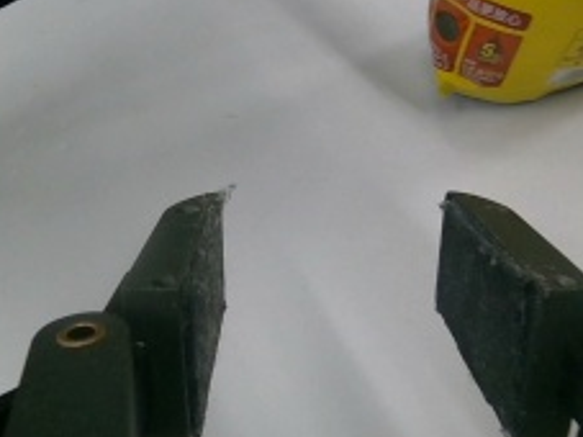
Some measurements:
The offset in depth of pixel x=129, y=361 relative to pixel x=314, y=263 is -13.6 centimeters.
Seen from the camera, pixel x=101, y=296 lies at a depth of 21.4 centimeters.
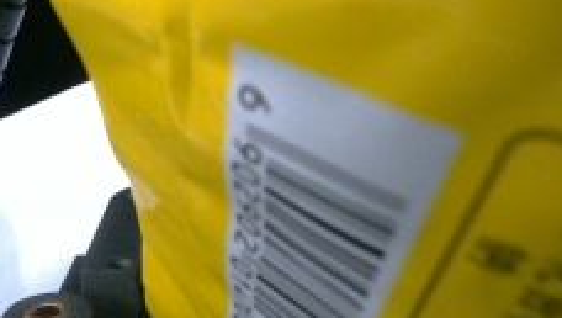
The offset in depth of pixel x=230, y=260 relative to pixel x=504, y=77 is 2.4 centimeters.
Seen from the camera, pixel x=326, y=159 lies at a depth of 4.8 centimeters.
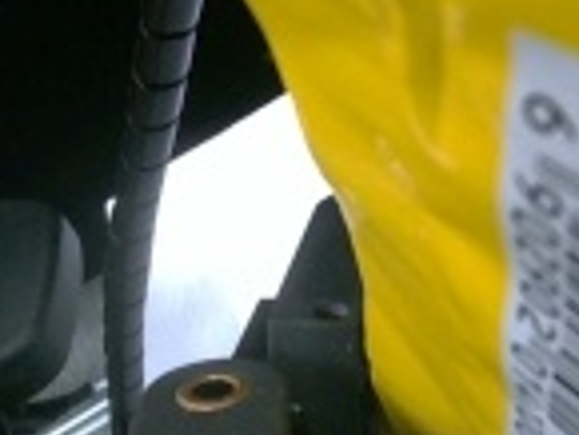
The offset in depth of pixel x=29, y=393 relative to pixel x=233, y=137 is -12.8 centimeters.
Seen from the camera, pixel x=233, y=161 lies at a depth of 39.4 centimeters.
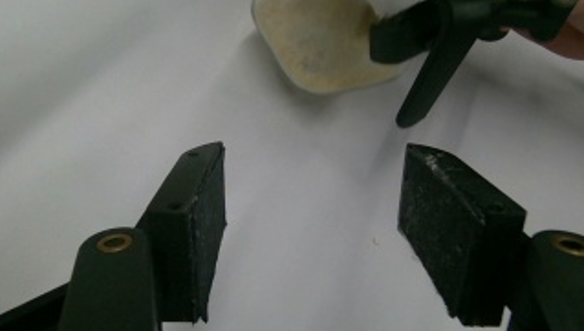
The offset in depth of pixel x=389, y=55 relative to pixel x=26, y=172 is 2.9 centimeters.
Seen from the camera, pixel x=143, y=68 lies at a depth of 19.0 centimeters.
